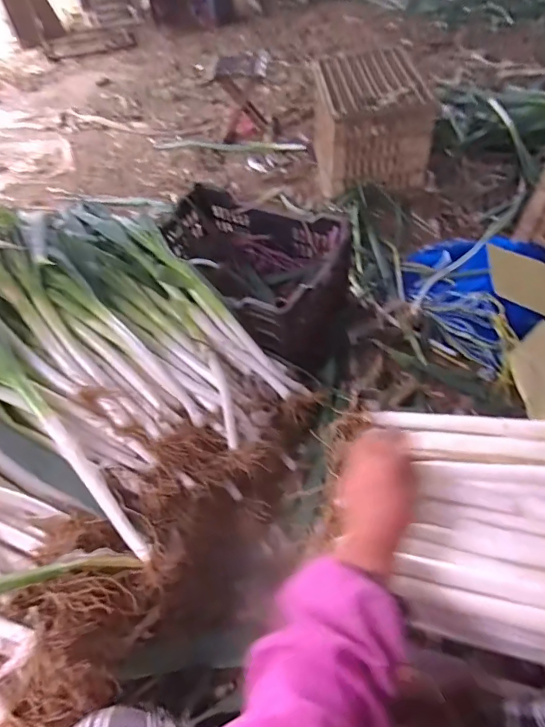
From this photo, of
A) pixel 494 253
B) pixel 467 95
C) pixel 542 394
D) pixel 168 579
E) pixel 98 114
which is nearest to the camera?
pixel 168 579

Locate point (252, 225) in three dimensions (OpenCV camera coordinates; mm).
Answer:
(-55, -370, 1164)

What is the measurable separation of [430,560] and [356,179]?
129.7 cm

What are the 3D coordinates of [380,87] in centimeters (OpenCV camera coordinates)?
(34.6, -88.3, 138.4)

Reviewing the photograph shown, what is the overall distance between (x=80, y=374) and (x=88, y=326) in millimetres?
113

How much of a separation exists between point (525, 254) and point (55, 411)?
1184 mm

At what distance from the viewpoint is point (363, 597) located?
0.350 metres

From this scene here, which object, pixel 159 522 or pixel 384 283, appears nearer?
pixel 159 522

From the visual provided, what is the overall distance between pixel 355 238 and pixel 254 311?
0.623m

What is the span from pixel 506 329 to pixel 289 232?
0.575 m

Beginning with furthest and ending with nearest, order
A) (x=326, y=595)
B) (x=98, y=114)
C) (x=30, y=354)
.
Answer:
1. (x=98, y=114)
2. (x=30, y=354)
3. (x=326, y=595)

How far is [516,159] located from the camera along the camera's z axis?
5.098 feet

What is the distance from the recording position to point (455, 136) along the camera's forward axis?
1681 mm

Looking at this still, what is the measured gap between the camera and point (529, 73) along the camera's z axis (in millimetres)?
1928

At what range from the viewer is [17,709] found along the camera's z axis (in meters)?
0.492

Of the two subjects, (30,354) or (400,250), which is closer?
(30,354)

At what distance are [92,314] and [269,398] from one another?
1.289 feet

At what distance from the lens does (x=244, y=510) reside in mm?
825

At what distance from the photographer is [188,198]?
1.134 metres

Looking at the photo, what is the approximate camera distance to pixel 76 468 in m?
0.670

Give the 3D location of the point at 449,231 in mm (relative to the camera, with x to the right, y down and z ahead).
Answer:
(579, -432, 1418)

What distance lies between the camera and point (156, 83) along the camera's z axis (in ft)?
7.439

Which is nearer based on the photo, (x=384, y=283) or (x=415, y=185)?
(x=384, y=283)
